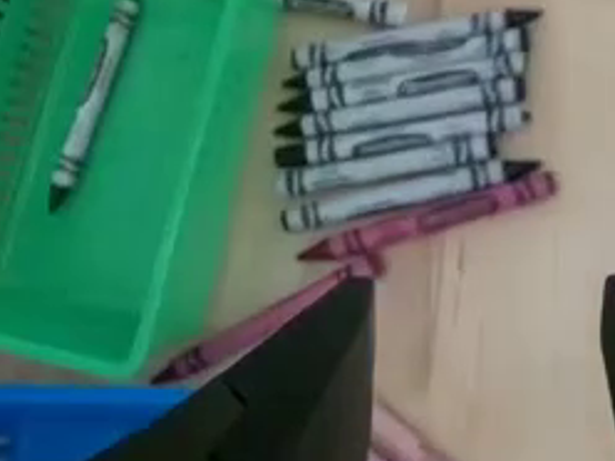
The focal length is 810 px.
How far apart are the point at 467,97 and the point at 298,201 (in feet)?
0.230

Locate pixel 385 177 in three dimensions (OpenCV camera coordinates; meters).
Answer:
(0.028, -0.019, 0.278)

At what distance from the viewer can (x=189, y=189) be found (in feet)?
0.813

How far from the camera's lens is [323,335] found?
86 millimetres

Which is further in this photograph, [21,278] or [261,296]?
[21,278]

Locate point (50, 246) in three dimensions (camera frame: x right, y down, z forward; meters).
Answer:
(-0.094, 0.005, 0.319)

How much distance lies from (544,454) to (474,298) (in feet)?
0.176

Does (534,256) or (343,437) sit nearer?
(343,437)

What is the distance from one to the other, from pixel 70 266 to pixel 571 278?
182 millimetres

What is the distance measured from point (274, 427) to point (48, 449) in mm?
258

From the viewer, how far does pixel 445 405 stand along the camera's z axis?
264 millimetres

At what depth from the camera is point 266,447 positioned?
0.063 m

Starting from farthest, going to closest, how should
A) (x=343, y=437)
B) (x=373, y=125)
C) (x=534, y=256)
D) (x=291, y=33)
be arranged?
(x=291, y=33), (x=373, y=125), (x=534, y=256), (x=343, y=437)

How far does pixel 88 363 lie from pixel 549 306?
0.464ft

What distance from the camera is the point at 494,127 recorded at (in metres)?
0.268

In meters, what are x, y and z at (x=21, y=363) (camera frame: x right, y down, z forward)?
(-0.104, 0.048, 0.320)

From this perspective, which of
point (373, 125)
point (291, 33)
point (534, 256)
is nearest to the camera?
point (534, 256)

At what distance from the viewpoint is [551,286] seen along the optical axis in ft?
0.848

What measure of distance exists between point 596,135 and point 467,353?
0.085 metres

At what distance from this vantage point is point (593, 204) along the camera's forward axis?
258mm

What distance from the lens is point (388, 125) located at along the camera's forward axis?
0.919 feet

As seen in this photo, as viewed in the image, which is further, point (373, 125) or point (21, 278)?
point (21, 278)

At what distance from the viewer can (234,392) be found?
0.241ft
